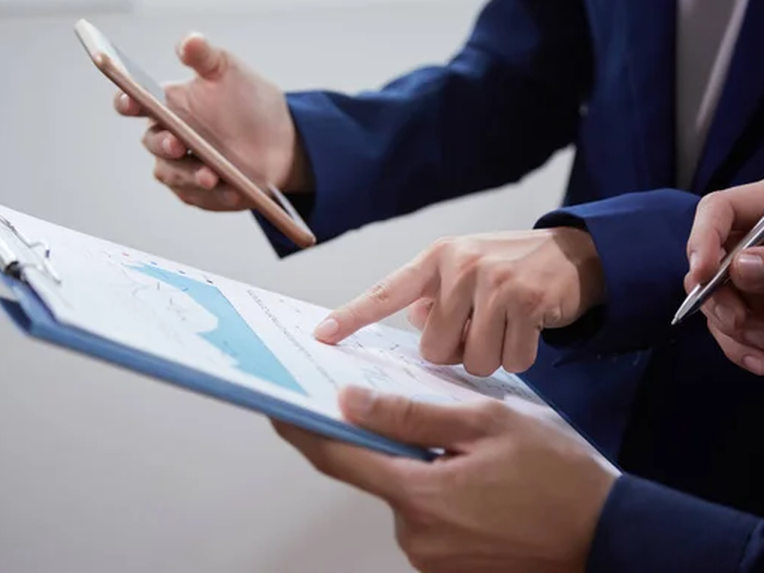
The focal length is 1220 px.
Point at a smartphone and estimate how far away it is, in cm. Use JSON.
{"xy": [192, 133], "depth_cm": 62.1}
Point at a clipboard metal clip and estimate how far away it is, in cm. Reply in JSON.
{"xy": [9, 244], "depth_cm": 48.1}
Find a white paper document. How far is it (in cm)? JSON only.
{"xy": [236, 328], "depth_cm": 52.4}
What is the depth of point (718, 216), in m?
0.57
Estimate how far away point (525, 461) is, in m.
0.49
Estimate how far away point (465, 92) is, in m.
0.83
